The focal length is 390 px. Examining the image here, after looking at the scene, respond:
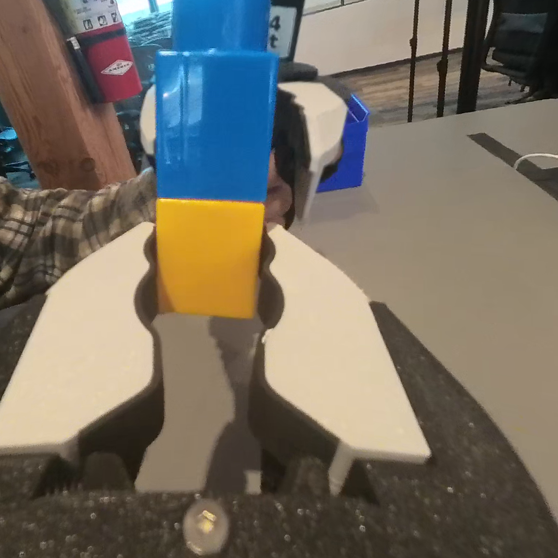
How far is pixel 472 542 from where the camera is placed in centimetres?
6.0

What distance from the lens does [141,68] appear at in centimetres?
284.8

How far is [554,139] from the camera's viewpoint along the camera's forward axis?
0.609 meters

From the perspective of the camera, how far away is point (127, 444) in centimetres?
6.9

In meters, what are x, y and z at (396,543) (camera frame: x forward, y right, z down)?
(0.054, 0.013, 0.032)

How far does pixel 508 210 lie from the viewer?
1.552 ft

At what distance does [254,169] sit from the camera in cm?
10.9

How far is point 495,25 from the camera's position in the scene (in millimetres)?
2359

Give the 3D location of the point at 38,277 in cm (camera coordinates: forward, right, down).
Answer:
(40.6, -28.1, -0.2)

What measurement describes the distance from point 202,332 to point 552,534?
32.1 centimetres

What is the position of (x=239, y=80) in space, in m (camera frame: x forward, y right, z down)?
(0.099, -0.012, -0.052)

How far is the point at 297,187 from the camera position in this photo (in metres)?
0.193

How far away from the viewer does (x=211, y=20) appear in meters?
0.097

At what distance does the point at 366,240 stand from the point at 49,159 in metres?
0.731
